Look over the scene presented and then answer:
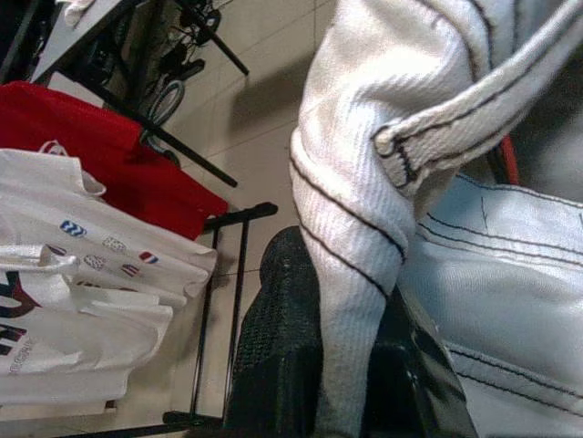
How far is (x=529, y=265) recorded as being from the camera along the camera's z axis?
0.104m

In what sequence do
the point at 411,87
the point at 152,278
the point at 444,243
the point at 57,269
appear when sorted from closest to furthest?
the point at 411,87 < the point at 444,243 < the point at 57,269 < the point at 152,278

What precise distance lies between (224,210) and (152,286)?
294mm

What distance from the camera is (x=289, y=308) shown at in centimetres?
5.8

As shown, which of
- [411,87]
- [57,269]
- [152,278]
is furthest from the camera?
[152,278]

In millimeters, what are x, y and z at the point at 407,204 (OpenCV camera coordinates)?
(19, -2, 61)

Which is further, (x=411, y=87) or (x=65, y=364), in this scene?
(x=65, y=364)

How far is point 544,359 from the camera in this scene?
0.091 meters

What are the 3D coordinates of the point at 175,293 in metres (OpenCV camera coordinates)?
(-0.307, 0.194, 0.962)

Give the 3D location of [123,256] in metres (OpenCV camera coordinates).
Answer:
(-0.397, 0.090, 0.864)

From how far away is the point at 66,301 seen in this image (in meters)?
0.714

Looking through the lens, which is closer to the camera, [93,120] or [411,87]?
[411,87]

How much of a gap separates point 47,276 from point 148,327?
0.270 meters

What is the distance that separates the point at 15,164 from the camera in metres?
0.691

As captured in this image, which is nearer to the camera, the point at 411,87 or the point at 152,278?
the point at 411,87

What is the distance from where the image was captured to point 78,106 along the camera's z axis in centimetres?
77.1

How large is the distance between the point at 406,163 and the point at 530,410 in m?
0.072

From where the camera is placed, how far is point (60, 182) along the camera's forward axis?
0.741m

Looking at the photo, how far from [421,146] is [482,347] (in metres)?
0.059

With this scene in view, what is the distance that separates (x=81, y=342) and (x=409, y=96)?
91.8 cm

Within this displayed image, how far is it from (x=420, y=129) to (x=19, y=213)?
0.863 meters

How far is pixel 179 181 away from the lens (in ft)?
3.127

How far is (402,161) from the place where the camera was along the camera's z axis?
2.55 inches
